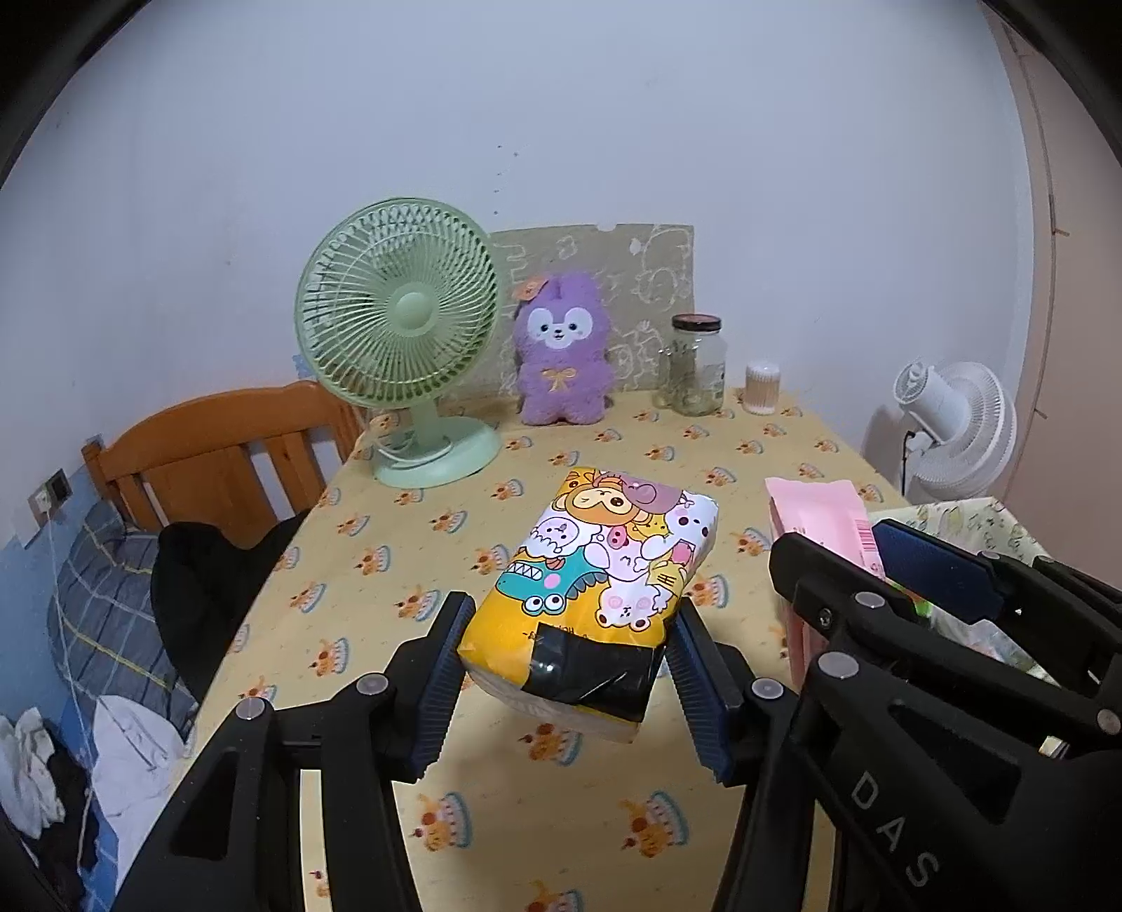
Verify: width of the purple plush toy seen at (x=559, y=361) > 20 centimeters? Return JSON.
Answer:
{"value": false}
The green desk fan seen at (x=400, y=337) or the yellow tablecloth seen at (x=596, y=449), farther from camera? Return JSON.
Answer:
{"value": "yellow tablecloth"}
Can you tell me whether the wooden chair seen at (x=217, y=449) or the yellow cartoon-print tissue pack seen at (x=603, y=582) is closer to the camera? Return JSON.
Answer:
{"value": "yellow cartoon-print tissue pack"}
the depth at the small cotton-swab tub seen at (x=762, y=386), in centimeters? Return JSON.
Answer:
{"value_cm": 57.5}
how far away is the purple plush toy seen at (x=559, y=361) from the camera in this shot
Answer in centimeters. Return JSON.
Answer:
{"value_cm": 56.1}
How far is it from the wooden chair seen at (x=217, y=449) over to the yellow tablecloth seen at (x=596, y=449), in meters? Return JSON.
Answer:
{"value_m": 0.742}
